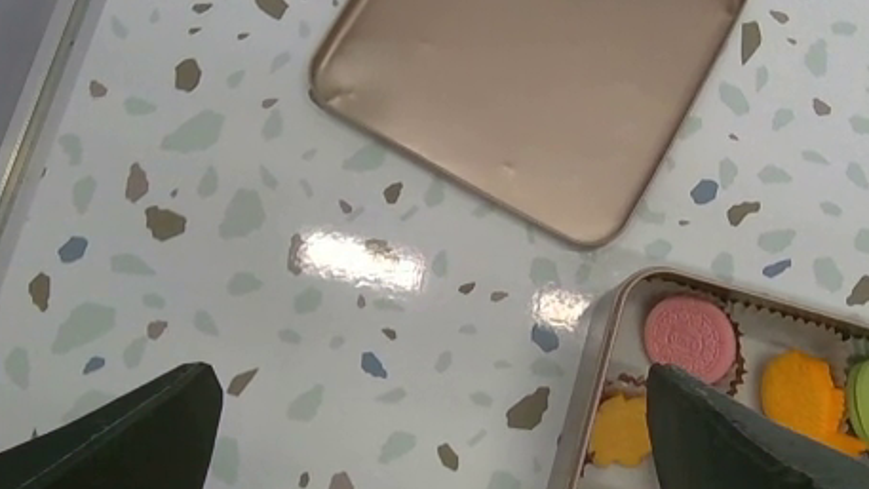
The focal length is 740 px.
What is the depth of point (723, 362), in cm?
34.0
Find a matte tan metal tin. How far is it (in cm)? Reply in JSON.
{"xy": [527, 40], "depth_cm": 40.3}
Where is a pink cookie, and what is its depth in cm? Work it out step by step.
Pixel: (689, 332)
Endpoints: (646, 318), (737, 353)
Size in pixels = sqrt((737 - 646)^2 + (353 - 318)^2) = 97 px
True size: about 4.5 cm
Distance = focal length * true size / size in pixels = 740 * 4.5 / 97 = 34.3 cm
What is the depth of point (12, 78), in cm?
42.1
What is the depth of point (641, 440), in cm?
34.6
